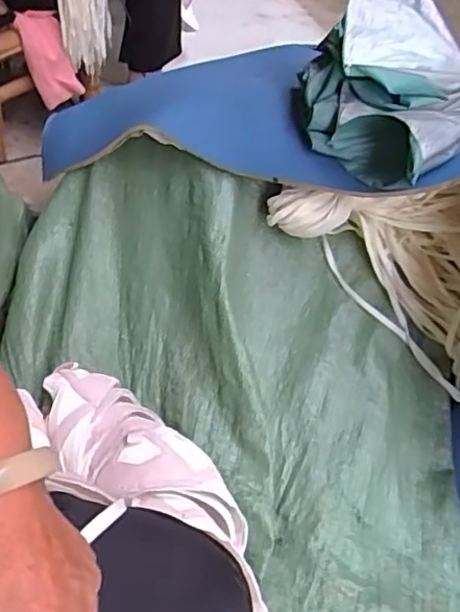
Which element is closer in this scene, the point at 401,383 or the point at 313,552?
the point at 313,552

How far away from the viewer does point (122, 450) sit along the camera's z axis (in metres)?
0.65

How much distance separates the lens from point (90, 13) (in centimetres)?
112.8

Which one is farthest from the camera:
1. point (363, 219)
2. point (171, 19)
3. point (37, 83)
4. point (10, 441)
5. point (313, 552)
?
point (171, 19)

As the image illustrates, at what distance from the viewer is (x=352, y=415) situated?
806 mm

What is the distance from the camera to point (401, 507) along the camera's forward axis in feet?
2.62

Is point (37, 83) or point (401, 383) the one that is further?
point (37, 83)

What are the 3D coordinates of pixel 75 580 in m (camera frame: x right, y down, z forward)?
(-0.067, 0.119, 0.267)

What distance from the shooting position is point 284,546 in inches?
28.98

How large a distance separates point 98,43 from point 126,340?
64.9 cm

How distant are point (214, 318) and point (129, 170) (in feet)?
0.83

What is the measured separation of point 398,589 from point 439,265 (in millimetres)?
387

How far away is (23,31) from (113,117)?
0.33 metres

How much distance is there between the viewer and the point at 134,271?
86.2 cm

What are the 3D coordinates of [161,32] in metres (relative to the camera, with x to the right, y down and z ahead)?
(-0.151, -0.594, 1.334)

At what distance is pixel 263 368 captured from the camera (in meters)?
0.83

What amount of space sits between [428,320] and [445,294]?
0.131 ft

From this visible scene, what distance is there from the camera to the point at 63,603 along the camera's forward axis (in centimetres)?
25.5

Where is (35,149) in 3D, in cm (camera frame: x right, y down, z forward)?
(-40.1, -32.3, 124.2)

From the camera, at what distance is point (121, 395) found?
29.46 inches

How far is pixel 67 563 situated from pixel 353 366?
2.004ft

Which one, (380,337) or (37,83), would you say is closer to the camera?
(380,337)

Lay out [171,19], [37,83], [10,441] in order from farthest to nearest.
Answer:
1. [171,19]
2. [37,83]
3. [10,441]
